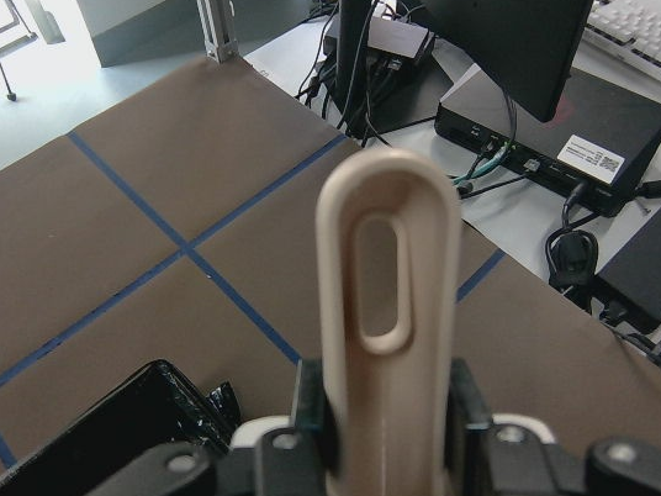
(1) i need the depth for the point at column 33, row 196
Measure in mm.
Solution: Approx. 643 millimeters
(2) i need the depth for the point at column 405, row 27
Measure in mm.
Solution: Approx. 799 millimeters
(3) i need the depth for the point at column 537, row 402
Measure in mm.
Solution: Approx. 510 millimeters
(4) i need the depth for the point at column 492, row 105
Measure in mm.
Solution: Approx. 729 millimeters
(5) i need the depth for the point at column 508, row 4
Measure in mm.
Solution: Approx. 549 millimeters
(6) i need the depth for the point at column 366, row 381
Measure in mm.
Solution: Approx. 153 millimeters
